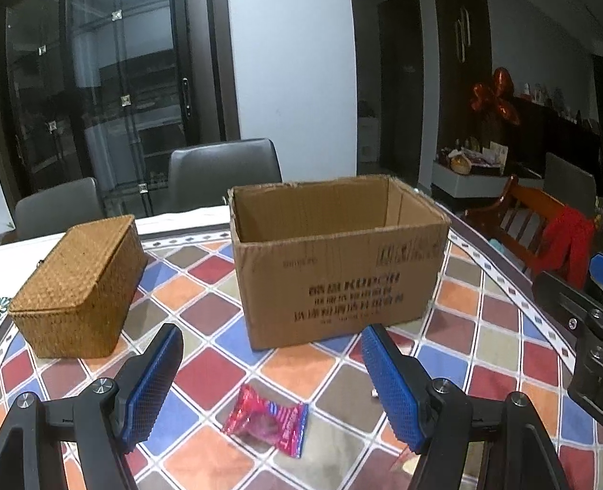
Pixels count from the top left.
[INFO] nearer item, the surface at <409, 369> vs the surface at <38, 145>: surface at <409, 369>
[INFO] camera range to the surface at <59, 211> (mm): 676
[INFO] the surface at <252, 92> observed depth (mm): 1225
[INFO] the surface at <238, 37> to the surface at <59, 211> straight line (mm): 1046
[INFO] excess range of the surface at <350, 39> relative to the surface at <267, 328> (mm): 856
